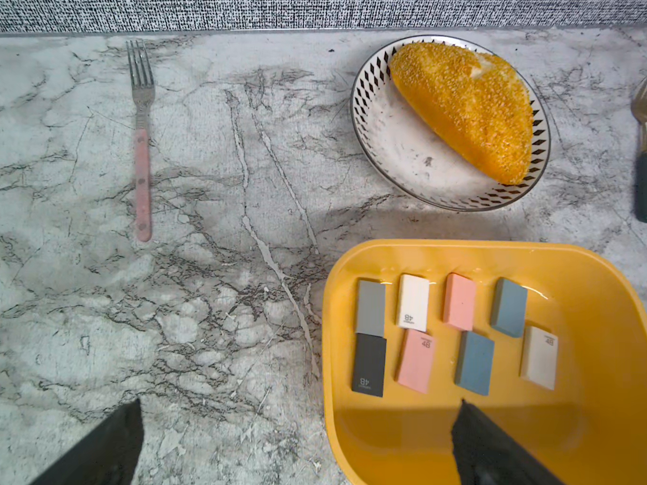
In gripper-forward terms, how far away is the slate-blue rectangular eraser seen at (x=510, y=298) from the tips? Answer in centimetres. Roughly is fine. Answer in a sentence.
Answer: The remaining forward travel before the fingers are even with the slate-blue rectangular eraser seen at (x=510, y=298) is 17 cm.
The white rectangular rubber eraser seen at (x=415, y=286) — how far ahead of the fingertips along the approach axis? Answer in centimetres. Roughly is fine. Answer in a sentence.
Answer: Ignoring sideways offset, the white rectangular rubber eraser seen at (x=415, y=286) is ahead of the fingertips along the gripper's pointing direction by 17 cm.
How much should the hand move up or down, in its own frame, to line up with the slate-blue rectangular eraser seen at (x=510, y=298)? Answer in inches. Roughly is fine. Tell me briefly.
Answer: Shift 3 in down.
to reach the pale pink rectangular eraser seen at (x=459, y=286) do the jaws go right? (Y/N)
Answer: Y
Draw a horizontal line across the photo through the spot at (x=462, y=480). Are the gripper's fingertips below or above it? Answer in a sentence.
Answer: The gripper's fingertips appear above the spot at (x=462, y=480) in the photo.
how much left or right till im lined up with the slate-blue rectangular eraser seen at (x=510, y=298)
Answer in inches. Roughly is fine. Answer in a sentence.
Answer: The left/right displacement of the slate-blue rectangular eraser seen at (x=510, y=298) relative to the tool tip is 8 in right.
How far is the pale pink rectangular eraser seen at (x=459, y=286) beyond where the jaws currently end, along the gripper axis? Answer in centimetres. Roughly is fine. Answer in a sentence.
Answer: Along the gripper's pointing direction, the pale pink rectangular eraser seen at (x=459, y=286) lies ahead of the fingertips by 17 cm.
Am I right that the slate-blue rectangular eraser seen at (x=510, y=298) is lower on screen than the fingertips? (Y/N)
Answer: N.
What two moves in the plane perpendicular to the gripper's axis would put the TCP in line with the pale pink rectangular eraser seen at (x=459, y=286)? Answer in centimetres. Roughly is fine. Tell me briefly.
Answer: It's 15 cm right and 8 cm down.
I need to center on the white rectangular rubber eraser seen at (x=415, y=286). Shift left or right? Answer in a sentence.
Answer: Relative to my fingers, the white rectangular rubber eraser seen at (x=415, y=286) is on my right.
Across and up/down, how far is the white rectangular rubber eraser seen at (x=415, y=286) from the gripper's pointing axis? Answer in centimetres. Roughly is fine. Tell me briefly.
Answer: It's 11 cm right and 8 cm down.
